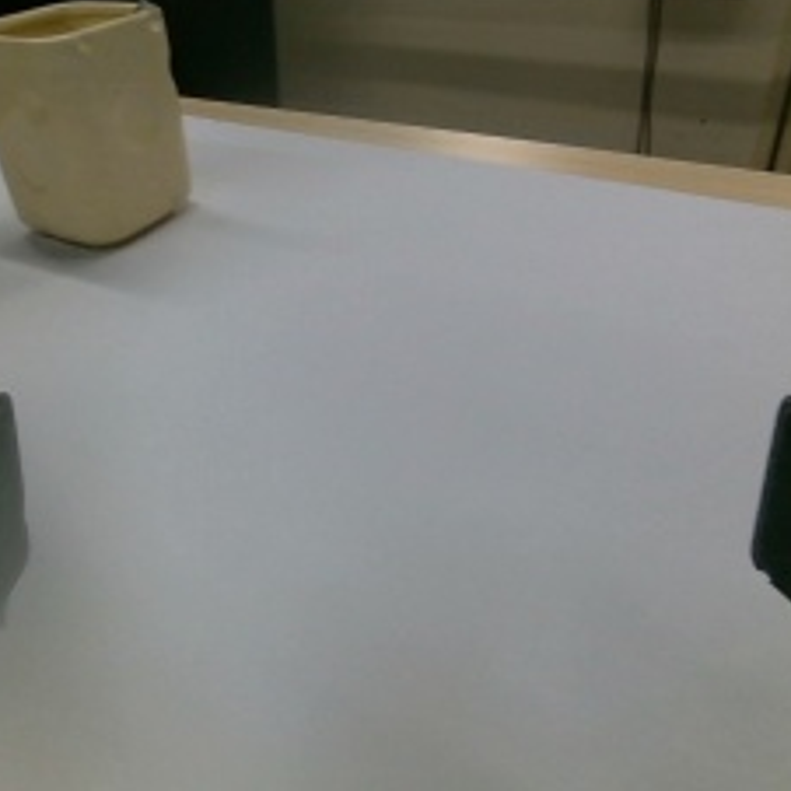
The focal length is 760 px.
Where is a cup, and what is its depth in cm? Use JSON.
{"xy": [68, 61], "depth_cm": 34.8}
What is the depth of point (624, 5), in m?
1.32
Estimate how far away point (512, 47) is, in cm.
145.9
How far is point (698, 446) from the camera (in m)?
0.24
